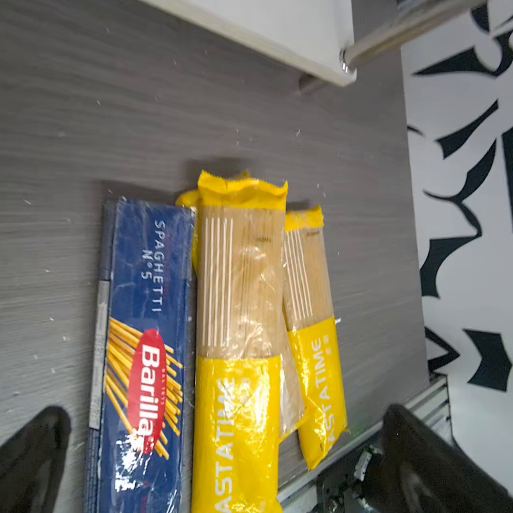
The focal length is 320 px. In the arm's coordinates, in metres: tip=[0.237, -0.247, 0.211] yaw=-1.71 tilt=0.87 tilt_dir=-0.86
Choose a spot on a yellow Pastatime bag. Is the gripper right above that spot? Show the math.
Yellow Pastatime bag: at (236, 504)
Spot straight below the gripper: (60, 344)
Offset right in the image ≈ 0.140 m
Offset up in the image ≈ -0.136 m
Image right, in the arm's axes = (cos(yaw), sin(yaw)) = (cos(-1.71), sin(-1.71)) = (-0.139, -0.990)
Image up, in the arm's axes = (-sin(yaw), cos(yaw)) = (0.990, -0.139)
Move = offset right × image right + offset up × image up = 0.140 × (-0.139, -0.990) + (-0.136) × (0.990, -0.139) = (-0.154, -0.120) m
Target = tip + move = (0.237, -0.247) + (-0.154, -0.120) = (0.083, -0.367) m
Distance to move = √((-0.154)² + (-0.120)²) = 0.195 m
Lined up (within 0.02 m)? 0.195 ≥ 0.02, so no
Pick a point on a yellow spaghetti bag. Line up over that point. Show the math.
Yellow spaghetti bag: at (310, 312)
Spot straight below the gripper: (60, 344)
Offset right in the image ≈ 0.269 m
Offset up in the image ≈ 0.013 m
Image right, in the arm's axes = (cos(yaw), sin(yaw)) = (cos(-1.71), sin(-1.71)) = (-0.139, -0.990)
Image up, in the arm's axes = (-sin(yaw), cos(yaw)) = (0.990, -0.139)
Move = offset right × image right + offset up × image up = 0.269 × (-0.139, -0.990) + 0.013 × (0.990, -0.139) = (-0.025, -0.268) m
Target = tip + move = (0.237, -0.247) + (-0.025, -0.268) = (0.212, -0.515) m
Distance to move = √((-0.025)² + (-0.268)²) = 0.269 m
Already lined up (within 0.02 m)? 0.269 ≥ 0.02, so no
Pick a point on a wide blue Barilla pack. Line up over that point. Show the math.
Wide blue Barilla pack: at (146, 270)
Spot straight below the gripper: (60, 344)
Offset right in the image ≈ 0.047 m
Offset up in the image ≈ 0.052 m
Image right, in the arm's axes = (cos(yaw), sin(yaw)) = (cos(-1.71), sin(-1.71)) = (-0.139, -0.990)
Image up, in the arm's axes = (-sin(yaw), cos(yaw)) = (0.990, -0.139)
Move = offset right × image right + offset up × image up = 0.047 × (-0.139, -0.990) + 0.052 × (0.990, -0.139) = (0.045, -0.054) m
Target = tip + move = (0.237, -0.247) + (0.045, -0.054) = (0.282, -0.301) m
Distance to move = √(0.045² + (-0.054)²) = 0.070 m
Already lined up (within 0.02 m)? 0.070 ≥ 0.02, so no
